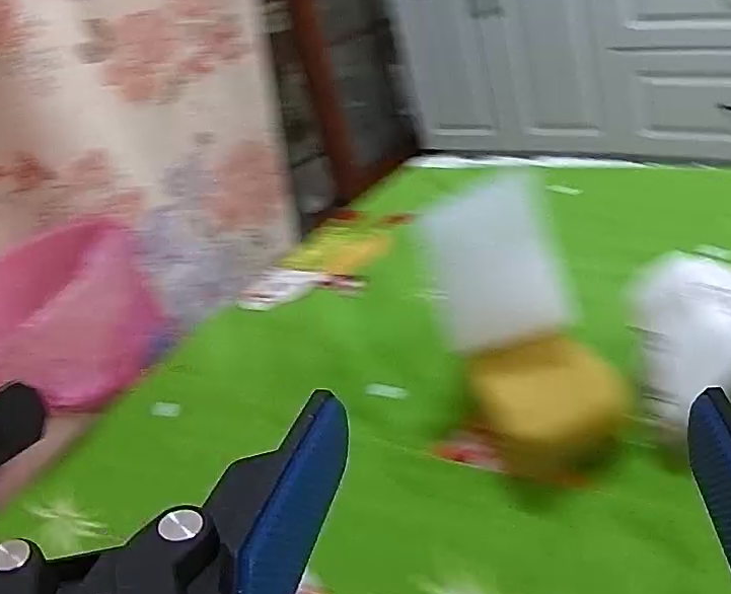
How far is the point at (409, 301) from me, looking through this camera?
38.5 centimetres
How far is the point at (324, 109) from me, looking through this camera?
205.3 centimetres
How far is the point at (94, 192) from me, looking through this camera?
62.2 centimetres
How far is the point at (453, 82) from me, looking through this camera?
197.5 centimetres
